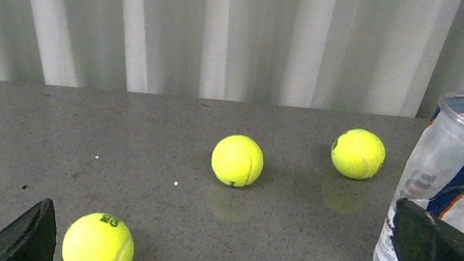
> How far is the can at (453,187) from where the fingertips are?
I'd put it at 32 centimetres.
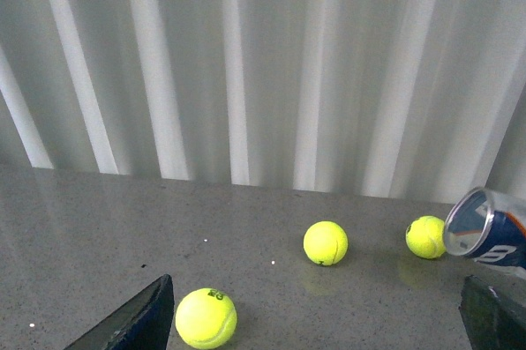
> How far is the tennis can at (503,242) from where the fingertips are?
I'd put it at 30 centimetres.
